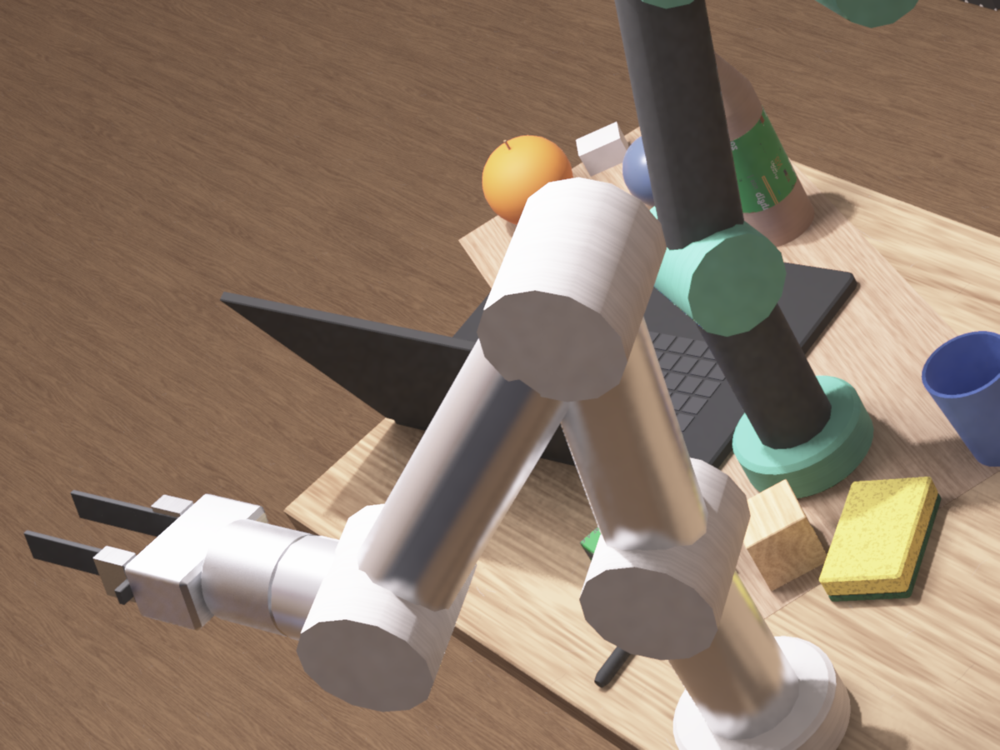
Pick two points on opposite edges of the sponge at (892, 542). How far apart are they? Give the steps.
Actual span: about 6.7 cm
Endpoints: (837, 525), (924, 552)
Span in the image = sqrt((924 - 837)^2 + (552 - 525)^2) = 91 px
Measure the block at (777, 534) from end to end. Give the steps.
Actual span: about 6.6 cm
Endpoints: (757, 495), (799, 576)
Span in the image = sqrt((799 - 757)^2 + (576 - 495)^2) = 91 px
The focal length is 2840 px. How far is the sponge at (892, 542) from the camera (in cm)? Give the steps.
Distance from the camera = focal length * actual span / span in the image = 2840 * 6.7 / 91 = 209.1 cm
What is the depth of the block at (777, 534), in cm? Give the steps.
Distance from the camera = focal length * actual span / span in the image = 2840 * 6.6 / 91 = 206.0 cm
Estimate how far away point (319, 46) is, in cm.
484.1
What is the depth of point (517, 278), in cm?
166.1
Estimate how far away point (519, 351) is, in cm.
168.6
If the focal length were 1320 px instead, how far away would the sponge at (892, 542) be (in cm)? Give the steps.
Distance from the camera = focal length * actual span / span in the image = 1320 * 6.7 / 91 = 97.2 cm
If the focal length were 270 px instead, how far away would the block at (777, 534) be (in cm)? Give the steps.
Distance from the camera = focal length * actual span / span in the image = 270 * 6.6 / 91 = 19.6 cm
